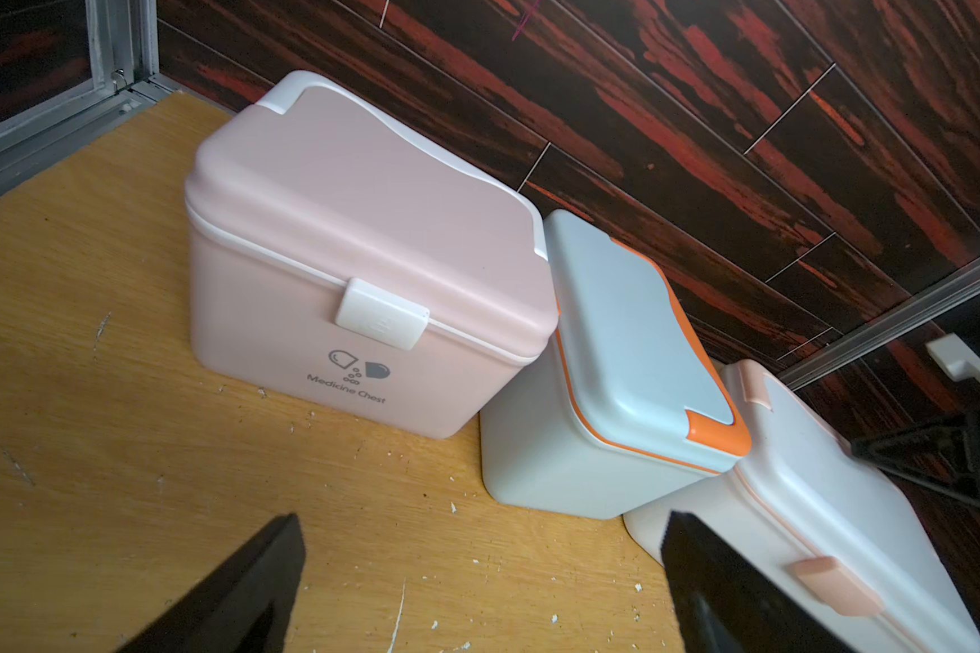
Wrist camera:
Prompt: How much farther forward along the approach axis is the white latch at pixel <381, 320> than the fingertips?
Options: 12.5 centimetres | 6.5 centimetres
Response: 12.5 centimetres

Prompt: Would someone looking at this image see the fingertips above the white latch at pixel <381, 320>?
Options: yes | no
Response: no

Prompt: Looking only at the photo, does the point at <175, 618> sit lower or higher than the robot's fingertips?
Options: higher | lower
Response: lower

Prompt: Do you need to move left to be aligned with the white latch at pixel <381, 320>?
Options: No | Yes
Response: Yes

